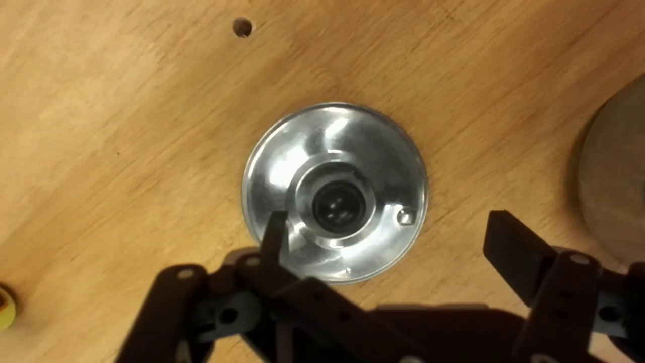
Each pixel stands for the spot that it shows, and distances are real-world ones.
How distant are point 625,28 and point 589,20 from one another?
0.061 ft

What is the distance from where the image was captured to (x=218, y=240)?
0.202m

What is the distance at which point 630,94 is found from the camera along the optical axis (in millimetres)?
172

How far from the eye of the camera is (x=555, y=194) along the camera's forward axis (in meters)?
0.198

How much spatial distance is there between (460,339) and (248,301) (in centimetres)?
6.0

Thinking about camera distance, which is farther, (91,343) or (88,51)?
(91,343)

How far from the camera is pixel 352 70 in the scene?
186 millimetres

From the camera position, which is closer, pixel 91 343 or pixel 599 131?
pixel 599 131

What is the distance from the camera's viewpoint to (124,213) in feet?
0.655

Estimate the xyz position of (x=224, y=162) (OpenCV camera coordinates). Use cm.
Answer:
(-5.2, -1.1, 19.4)

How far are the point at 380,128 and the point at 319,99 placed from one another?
0.034 meters

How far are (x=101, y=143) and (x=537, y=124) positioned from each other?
0.226 metres

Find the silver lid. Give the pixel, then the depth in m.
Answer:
(335, 192), 0.176 m

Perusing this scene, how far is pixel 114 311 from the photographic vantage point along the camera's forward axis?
210 millimetres

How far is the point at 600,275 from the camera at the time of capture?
0.112 m

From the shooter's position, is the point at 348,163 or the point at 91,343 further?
the point at 91,343

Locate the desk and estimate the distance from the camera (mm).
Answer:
[453, 151], 193 mm

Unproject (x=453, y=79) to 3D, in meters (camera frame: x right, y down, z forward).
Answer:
(0.065, -0.052, 0.187)

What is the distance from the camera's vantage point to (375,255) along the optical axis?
0.193 meters
